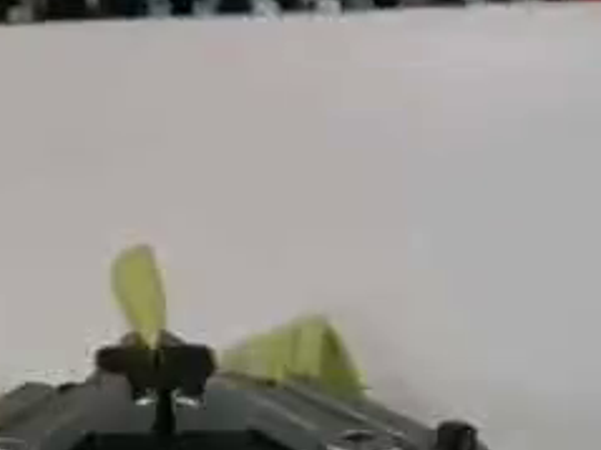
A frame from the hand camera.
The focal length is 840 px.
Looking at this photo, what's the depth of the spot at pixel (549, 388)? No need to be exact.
Around 32 cm.

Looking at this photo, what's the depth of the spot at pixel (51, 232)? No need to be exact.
Around 38 cm.

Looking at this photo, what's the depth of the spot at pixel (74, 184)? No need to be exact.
Around 41 cm.

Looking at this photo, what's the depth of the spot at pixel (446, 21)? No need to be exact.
Around 60 cm.

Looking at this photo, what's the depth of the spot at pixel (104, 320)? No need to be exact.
Around 33 cm.

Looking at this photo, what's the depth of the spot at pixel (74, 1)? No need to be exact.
Around 97 cm.

